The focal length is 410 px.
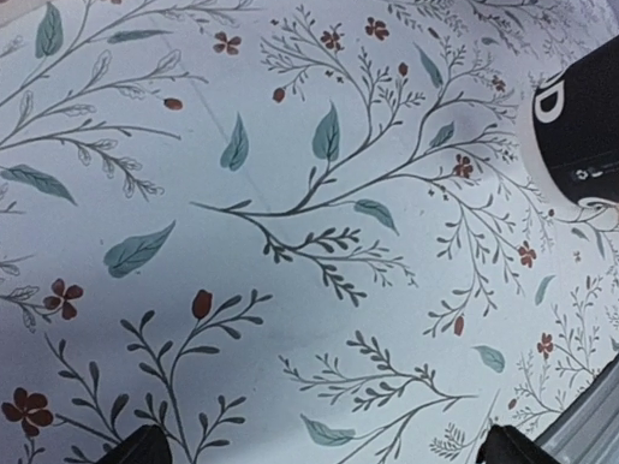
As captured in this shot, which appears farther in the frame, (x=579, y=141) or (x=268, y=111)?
(x=268, y=111)

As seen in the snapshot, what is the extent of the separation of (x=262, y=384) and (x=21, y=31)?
189mm

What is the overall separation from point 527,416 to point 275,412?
0.17 meters

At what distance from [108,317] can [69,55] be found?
11.3 centimetres

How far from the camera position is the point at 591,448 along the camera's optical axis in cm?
24.4

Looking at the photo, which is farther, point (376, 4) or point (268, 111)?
point (376, 4)

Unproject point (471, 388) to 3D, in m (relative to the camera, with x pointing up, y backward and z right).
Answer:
(-0.086, -0.201, 0.088)

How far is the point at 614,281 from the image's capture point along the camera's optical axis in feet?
0.95

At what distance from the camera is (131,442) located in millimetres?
79

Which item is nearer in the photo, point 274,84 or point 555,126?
point 555,126

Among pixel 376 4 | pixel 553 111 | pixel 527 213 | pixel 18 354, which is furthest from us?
pixel 527 213

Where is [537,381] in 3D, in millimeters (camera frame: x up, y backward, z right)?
(-97, -225, 148)

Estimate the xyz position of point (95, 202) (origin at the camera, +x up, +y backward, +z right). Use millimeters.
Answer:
(12, -144, -83)

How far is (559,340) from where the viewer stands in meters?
0.24

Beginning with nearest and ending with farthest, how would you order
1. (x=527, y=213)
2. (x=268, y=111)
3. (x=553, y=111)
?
(x=553, y=111), (x=268, y=111), (x=527, y=213)

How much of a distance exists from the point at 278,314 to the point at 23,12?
0.18 meters

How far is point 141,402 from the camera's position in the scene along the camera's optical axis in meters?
0.14

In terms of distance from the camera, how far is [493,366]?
210mm

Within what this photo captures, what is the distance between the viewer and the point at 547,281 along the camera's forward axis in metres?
0.24

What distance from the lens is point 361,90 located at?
0.20 m

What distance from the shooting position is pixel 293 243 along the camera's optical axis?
174mm

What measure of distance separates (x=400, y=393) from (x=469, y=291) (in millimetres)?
69

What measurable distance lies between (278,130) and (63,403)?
0.475 feet
